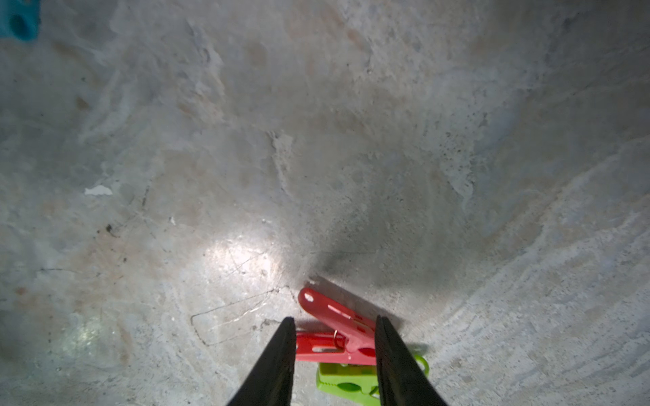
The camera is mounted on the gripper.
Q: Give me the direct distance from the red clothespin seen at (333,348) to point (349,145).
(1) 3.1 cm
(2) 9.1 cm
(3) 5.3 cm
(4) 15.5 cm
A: (2) 9.1 cm
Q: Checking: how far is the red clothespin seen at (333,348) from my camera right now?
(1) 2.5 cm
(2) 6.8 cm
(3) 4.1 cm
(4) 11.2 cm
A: (4) 11.2 cm
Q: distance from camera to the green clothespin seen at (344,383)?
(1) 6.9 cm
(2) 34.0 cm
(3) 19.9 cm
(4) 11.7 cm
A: (4) 11.7 cm
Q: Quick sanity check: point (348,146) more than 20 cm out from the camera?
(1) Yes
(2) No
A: (2) No
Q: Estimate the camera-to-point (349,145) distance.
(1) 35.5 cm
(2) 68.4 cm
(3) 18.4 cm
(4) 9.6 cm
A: (4) 9.6 cm
